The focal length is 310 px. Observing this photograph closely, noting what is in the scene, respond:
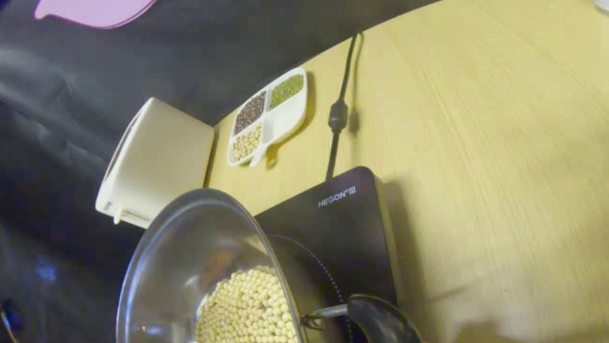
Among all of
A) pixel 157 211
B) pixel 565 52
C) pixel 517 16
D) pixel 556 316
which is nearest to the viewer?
pixel 556 316

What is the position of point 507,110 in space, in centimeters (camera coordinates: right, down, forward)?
(16.6, -6.9, 21.2)

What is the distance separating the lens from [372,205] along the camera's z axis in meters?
0.199

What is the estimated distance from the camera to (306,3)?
1.336 feet

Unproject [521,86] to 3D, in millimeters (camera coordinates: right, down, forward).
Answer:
(186, -100, 213)

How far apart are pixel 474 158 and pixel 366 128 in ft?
0.418

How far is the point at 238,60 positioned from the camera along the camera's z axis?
0.496 m

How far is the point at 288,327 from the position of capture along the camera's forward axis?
179 millimetres

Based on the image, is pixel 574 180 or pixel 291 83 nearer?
pixel 574 180

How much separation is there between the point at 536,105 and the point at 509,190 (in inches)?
3.76

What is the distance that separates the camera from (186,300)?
0.258m

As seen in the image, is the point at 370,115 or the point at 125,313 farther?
the point at 370,115

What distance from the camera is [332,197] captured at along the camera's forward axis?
0.225 metres

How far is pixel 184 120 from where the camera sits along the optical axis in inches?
21.32

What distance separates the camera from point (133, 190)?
0.408 m

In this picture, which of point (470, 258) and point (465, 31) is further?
point (465, 31)

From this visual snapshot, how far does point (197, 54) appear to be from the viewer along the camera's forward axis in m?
0.467

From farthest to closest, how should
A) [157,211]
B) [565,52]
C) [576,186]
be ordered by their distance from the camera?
[157,211]
[565,52]
[576,186]

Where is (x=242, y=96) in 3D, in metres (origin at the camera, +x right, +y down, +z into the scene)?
(-0.125, -0.167, 0.569)

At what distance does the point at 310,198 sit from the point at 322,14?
364 millimetres

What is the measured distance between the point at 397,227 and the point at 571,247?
0.137m

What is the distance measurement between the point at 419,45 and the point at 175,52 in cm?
38.4

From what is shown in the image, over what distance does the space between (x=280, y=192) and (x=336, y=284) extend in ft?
0.619
